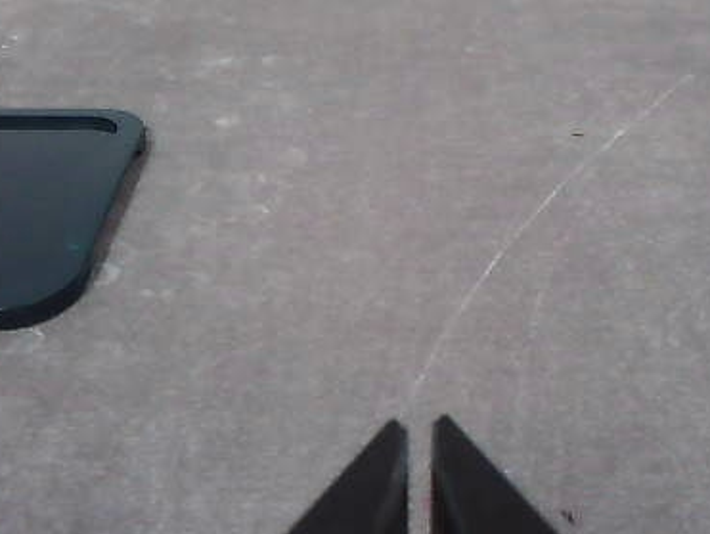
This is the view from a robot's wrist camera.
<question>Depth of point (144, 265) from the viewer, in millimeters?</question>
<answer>Looks like 351mm.</answer>
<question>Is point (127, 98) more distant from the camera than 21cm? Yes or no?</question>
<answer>yes</answer>
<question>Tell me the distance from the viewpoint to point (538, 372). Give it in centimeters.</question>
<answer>The depth is 30.1cm.</answer>
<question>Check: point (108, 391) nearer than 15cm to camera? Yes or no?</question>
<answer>no</answer>
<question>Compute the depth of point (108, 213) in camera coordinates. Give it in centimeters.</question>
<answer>It's 37.0cm away.</answer>
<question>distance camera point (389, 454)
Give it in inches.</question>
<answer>Maybe 4.3in.</answer>
